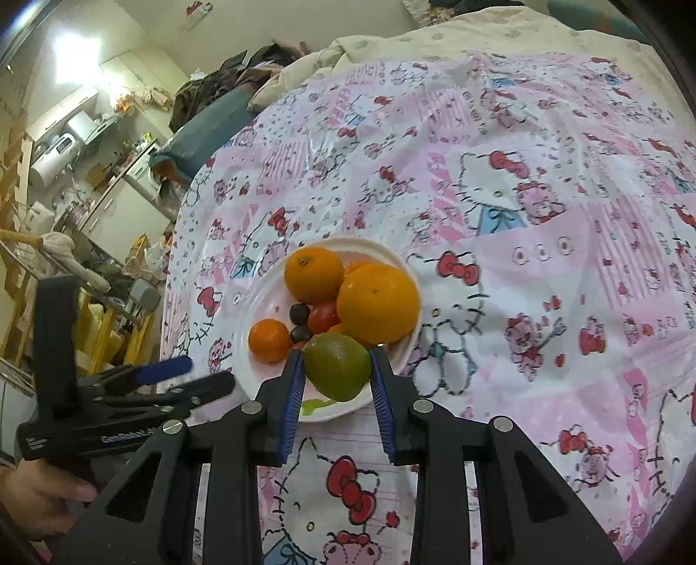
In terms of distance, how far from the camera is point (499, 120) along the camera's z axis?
0.857 feet

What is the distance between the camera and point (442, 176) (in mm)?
290

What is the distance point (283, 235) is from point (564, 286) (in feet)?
1.103

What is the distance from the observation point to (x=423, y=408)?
74 millimetres

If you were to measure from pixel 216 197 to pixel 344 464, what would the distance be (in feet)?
1.665

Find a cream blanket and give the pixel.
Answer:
[435,39]

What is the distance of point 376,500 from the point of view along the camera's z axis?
15.2 centimetres

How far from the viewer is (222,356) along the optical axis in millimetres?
294

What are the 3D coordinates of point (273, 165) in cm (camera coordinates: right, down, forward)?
(-12.4, -24.0, 47.0)

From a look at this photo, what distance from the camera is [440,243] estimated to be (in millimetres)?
243

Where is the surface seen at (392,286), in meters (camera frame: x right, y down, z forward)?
(0.039, -0.002, 0.189)

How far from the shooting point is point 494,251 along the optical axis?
0.679ft

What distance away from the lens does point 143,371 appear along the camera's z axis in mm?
183

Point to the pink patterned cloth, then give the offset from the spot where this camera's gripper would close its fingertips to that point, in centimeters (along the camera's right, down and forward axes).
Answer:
(544, 269), offset (16.9, -5.3, 4.3)

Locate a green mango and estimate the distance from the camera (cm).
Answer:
(336, 366), 10.7 cm

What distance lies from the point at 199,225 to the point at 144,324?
1.162 meters

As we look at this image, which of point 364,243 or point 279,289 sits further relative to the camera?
point 279,289

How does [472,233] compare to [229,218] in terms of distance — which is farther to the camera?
[229,218]

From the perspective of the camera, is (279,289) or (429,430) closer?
(429,430)

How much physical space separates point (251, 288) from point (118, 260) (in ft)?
7.647
